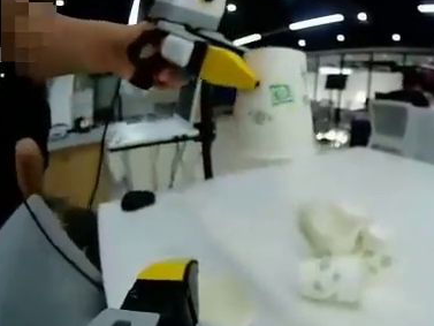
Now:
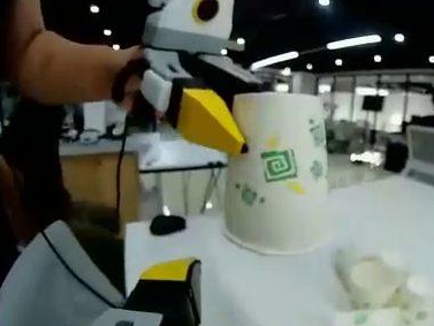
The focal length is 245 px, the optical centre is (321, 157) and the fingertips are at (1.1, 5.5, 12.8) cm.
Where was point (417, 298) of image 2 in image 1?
[379, 244]
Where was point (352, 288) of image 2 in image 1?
[316, 238]
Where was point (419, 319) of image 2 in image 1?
[384, 266]
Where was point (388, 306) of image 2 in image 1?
[351, 253]
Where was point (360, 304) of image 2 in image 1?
[324, 252]
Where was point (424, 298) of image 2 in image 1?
[386, 243]
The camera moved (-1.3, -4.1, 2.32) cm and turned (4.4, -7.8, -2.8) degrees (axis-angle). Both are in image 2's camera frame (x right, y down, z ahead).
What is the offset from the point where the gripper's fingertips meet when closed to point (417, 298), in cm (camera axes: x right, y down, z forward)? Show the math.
Same point in image 1: (379, 244)
Lens distortion: too large to triangulate
Depth by eye ≈ 26.8 cm
Right of the camera ≈ 12.7 cm
Down from the camera ≈ 18.8 cm
From the fingertips = (right, down, depth) - fingertips = (12.7, 18.8, 26.8) - (1.1, 5.5, 12.8) = (11.6, 13.3, 14.0) cm
If I closed now, would that point be between the fingertips? no
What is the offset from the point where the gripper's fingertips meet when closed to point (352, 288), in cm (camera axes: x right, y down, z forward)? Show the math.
Same point in image 1: (316, 238)
Lens distortion: too large to triangulate
Depth by eye ≈ 30.5 cm
Right of the camera ≈ 4.3 cm
Down from the camera ≈ 18.3 cm
From the fingertips = (right, down, depth) - fingertips = (4.3, 18.3, 30.5) - (1.1, 5.5, 12.8) = (3.2, 12.8, 17.7) cm
If I closed now, would that point be between the fingertips? no
